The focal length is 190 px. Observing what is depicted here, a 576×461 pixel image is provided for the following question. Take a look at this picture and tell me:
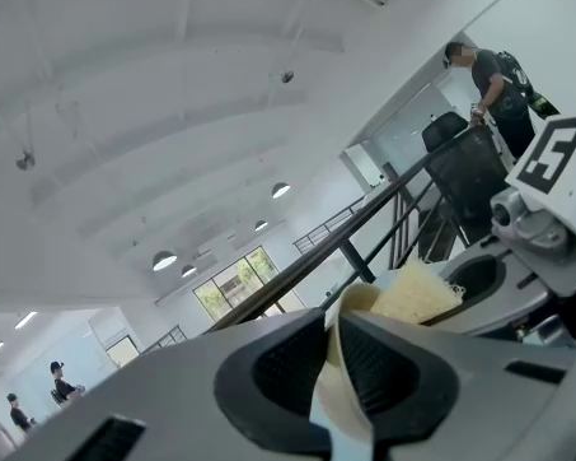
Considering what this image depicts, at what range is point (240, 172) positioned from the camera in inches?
199.98

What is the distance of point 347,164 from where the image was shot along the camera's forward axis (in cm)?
445.1

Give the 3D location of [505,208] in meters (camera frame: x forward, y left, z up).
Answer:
(0.080, -0.145, 0.012)

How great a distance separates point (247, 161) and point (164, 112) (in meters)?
2.522

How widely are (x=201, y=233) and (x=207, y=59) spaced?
519.0cm

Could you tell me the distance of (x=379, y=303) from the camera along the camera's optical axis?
0.130 metres

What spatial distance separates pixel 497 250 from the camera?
0.305 feet

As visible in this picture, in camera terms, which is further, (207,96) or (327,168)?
(327,168)

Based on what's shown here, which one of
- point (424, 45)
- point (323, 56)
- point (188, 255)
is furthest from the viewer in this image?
point (188, 255)

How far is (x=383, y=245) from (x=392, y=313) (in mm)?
1020

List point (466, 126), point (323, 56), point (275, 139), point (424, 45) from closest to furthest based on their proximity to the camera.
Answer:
point (466, 126)
point (424, 45)
point (323, 56)
point (275, 139)

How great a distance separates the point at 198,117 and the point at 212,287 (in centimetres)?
553.8

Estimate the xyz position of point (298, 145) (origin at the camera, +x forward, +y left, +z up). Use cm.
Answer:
(509.1, -22.8, 235.4)

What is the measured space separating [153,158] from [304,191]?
4237mm

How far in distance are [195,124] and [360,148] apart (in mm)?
4180

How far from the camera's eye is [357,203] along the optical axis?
4.788 metres

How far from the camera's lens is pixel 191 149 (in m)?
3.520

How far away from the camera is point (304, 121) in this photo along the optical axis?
4.414 m

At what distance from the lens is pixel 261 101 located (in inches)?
134.15

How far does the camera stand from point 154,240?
5.040 metres

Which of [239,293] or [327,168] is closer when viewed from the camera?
[327,168]

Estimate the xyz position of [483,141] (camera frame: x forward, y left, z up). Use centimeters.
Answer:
(78.6, -126.5, 57.9)

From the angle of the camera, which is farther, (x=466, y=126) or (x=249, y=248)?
(x=249, y=248)
